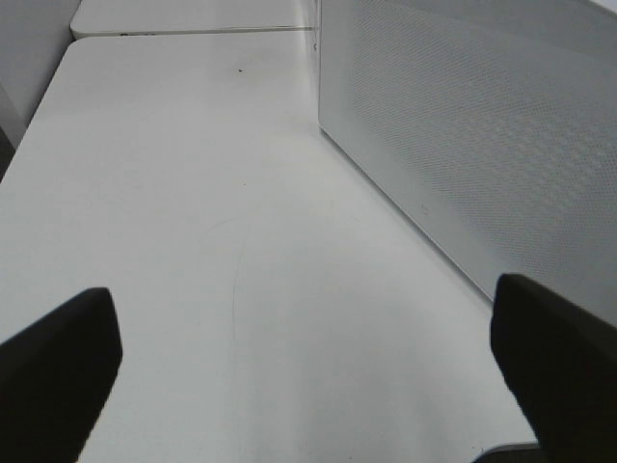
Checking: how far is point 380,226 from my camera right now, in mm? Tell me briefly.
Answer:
Close to 456 millimetres.
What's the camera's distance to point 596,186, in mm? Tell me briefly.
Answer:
The depth is 270 millimetres.
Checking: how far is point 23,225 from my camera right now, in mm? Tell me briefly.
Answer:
Estimated at 467 millimetres.
